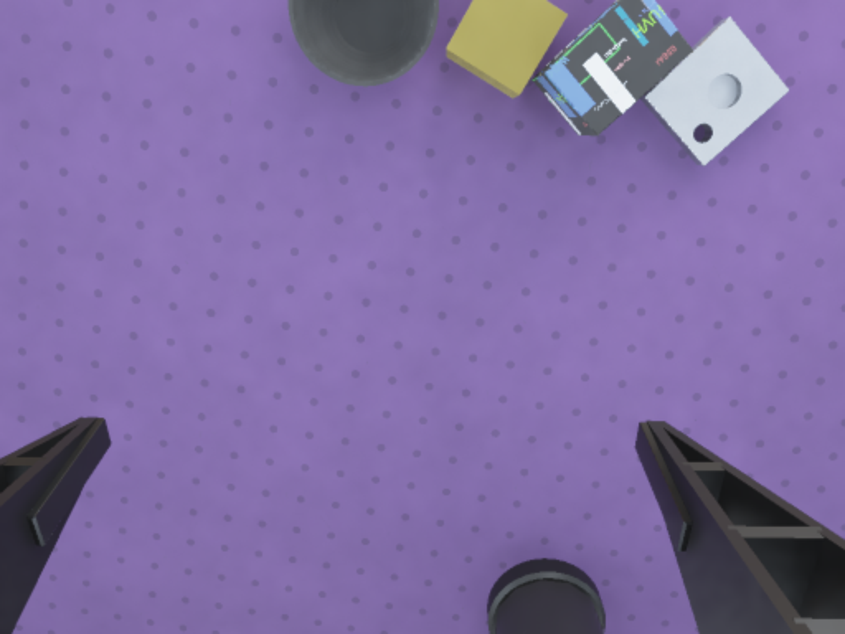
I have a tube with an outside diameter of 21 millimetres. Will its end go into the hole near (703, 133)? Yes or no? no
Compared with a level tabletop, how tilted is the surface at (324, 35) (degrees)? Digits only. 50
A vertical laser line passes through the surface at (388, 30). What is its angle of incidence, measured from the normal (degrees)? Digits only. 1
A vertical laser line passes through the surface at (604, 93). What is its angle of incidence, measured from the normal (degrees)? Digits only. 0
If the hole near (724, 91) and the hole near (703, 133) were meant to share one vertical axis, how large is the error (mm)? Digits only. 27
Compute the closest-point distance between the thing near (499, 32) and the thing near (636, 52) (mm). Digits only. 4
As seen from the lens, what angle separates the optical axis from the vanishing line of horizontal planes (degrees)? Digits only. 74
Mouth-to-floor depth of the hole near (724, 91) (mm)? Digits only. 7
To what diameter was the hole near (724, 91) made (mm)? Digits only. 21
